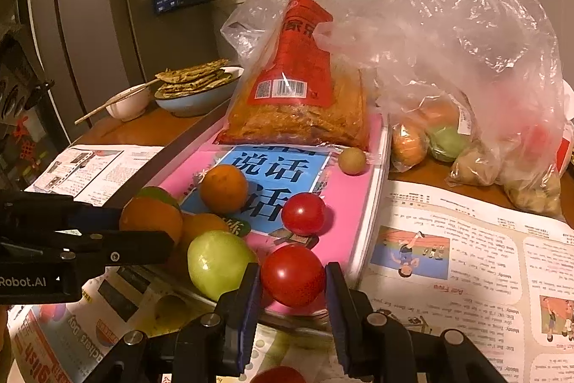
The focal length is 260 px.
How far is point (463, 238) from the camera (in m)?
0.185
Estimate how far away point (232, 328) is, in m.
0.075
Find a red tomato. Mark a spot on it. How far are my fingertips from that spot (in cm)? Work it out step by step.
Where the fingertips would meet: pixel (297, 274), depth ≈ 12.9 cm
Red tomato: pixel (293, 274), depth ≈ 10.8 cm
Forward = object depth - fingertip depth = 10.8 - 12.9 = -2.1 cm
Right of the fingertips ≈ -0.2 cm
Down from the fingertips ≈ -0.6 cm
Distance = sqrt(forward^2 + right^2 + down^2) = sqrt((-2.1)^2 + (-0.2)^2 + (-0.6)^2) = 2.2 cm
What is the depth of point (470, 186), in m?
0.231
